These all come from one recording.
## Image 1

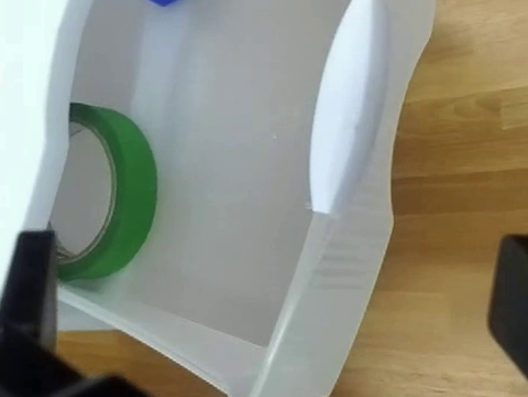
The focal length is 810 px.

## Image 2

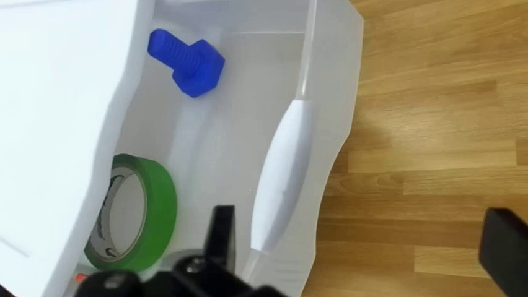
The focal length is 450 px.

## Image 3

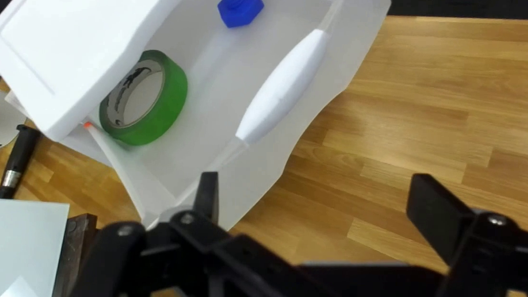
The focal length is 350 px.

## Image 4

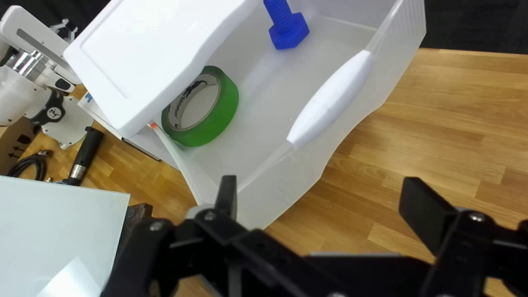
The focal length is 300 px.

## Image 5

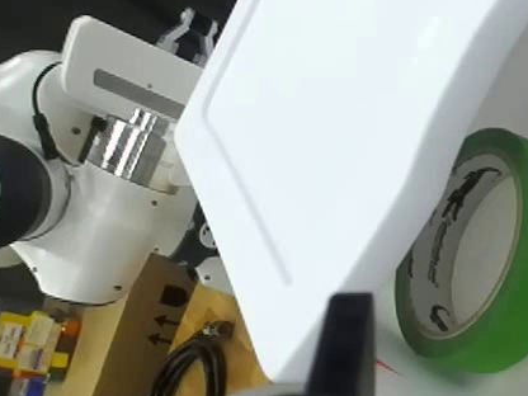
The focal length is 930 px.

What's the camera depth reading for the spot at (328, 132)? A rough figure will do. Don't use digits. Four hundred eighteen millimetres
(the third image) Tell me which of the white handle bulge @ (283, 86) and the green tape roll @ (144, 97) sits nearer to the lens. The white handle bulge
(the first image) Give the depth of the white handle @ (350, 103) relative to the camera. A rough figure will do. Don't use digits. Three hundred eighteen millimetres
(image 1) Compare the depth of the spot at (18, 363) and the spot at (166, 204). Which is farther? The spot at (166, 204)
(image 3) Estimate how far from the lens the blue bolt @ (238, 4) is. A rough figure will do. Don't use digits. Three hundred fifty-six millimetres
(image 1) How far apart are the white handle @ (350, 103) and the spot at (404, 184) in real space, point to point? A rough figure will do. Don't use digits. Three hundred ten millimetres
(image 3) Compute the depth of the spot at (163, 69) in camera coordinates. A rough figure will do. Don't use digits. Three hundred fifty-four millimetres
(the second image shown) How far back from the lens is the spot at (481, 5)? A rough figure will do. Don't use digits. Five hundred six millimetres
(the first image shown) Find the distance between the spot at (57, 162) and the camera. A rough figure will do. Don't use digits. Four hundred millimetres
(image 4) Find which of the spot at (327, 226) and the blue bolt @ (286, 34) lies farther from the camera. The spot at (327, 226)
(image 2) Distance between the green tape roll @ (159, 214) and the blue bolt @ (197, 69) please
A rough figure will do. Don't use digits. One hundred twenty-seven millimetres
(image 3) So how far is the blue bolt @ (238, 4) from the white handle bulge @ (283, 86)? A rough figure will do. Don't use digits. One hundred seventy-five millimetres
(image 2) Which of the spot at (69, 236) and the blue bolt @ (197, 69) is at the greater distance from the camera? The blue bolt @ (197, 69)
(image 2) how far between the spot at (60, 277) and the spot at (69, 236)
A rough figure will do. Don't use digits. Thirty-one millimetres
